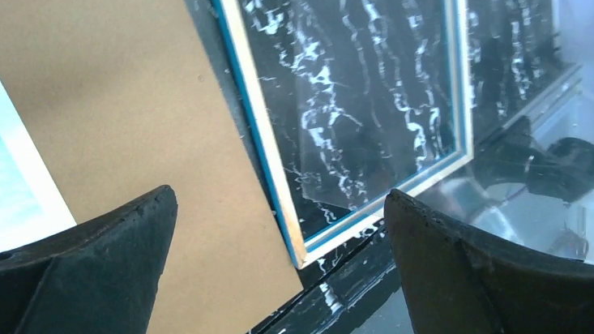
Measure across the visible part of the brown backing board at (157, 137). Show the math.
True span ≈ 16.0 cm
Edge pixels: (60, 189), (224, 102)
Apparent span = √((224 - 60)² + (189 - 102)²) = 186 px
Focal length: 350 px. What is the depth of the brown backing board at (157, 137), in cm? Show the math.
Distance = focal length · true span / apparent span = 350 · 16.0 / 186 = 30.1 cm
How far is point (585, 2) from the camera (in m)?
0.628
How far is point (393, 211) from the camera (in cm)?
13.6
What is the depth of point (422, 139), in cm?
51.0
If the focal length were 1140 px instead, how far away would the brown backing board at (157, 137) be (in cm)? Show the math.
Distance = focal length · true span / apparent span = 1140 · 16.0 / 186 = 98.1 cm
